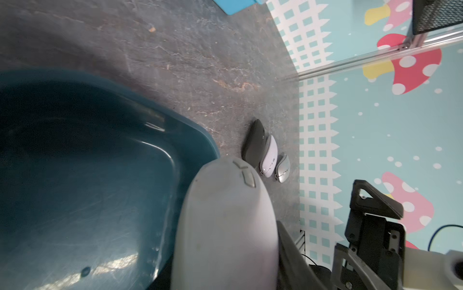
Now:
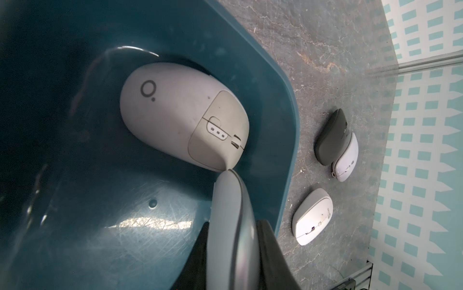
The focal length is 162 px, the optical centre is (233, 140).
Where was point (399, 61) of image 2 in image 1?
[298, 70]
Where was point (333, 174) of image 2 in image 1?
[261, 173]
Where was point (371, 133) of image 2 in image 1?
[286, 130]
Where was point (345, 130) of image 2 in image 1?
[263, 136]
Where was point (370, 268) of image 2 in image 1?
[303, 235]
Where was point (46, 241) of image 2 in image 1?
out of view
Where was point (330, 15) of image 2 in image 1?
[237, 44]
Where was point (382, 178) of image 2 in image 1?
[300, 162]
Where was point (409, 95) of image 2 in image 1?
[308, 96]
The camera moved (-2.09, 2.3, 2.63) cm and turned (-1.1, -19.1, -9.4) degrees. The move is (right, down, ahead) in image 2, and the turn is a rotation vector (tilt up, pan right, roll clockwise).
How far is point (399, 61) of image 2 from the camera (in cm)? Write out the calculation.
In image 1: (298, 70)
Lens distortion: small
Corrected for the turn = (298, 70) rotated by (1.1, 19.1, 9.4) degrees = (390, 68)
Disparity in x = 390 − 399 = -9 px, too small to triangulate
Estimated depth ≈ 66.1 cm
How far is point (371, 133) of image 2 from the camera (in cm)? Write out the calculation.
In image 1: (286, 130)
Lens distortion: small
Corrected for the turn = (286, 130) rotated by (1.1, 19.1, 9.4) degrees = (357, 140)
Disparity in x = 357 − 371 = -14 px
Pixels from centre = 357 − 233 = 124 px
Depth = (focal length × move right − pixels from centre × move ahead) ÷ disparity = (162 × (-2.09) − 124 × 2.63) ÷ (-14) = (-338.58 − 326.12) ÷ (-14) = -664.7 ÷ (-14) = 47.5 cm
